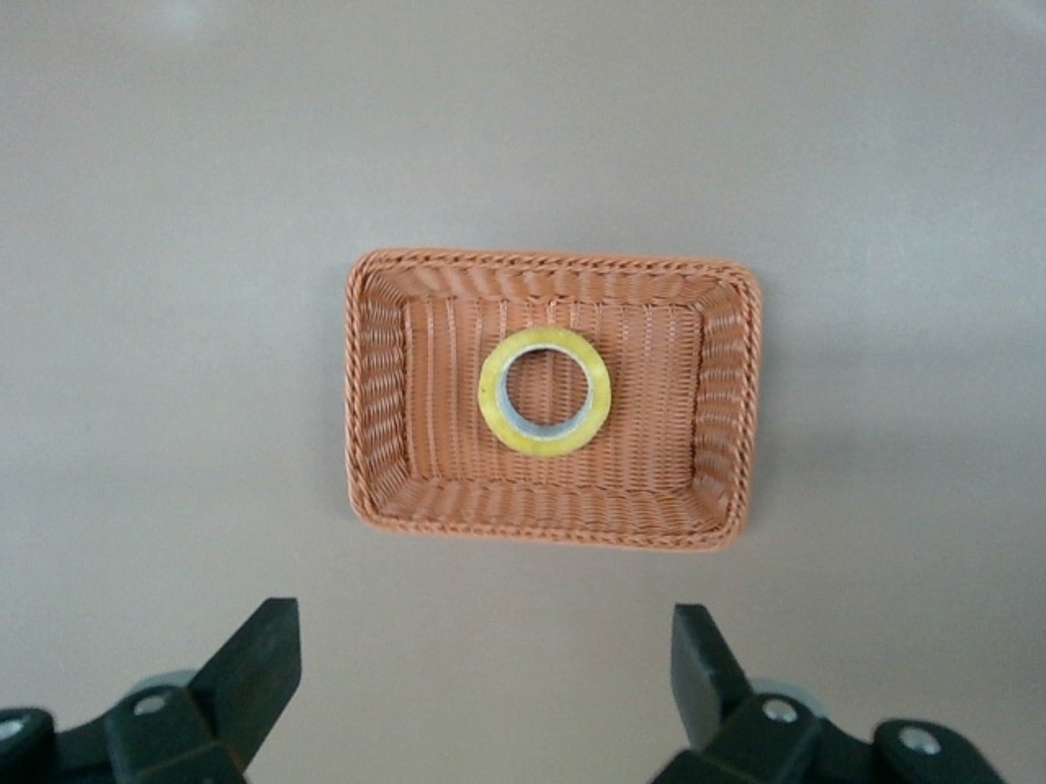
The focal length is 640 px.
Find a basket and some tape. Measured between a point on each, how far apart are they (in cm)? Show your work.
Basket: pixel (659, 481), depth ≈ 58.9 cm
Tape: pixel (535, 440), depth ≈ 55.2 cm
Gap in the image plane ≈ 12.3 cm
Depth gap = 58.9 − 55.2 = 3.7 cm
Total distance = √(gap in the image plane² + depth gap²) = √(12.3² + 3.7²) = 12.8 cm
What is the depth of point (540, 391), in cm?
58.6
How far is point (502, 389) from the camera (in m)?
0.56
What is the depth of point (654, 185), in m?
0.56
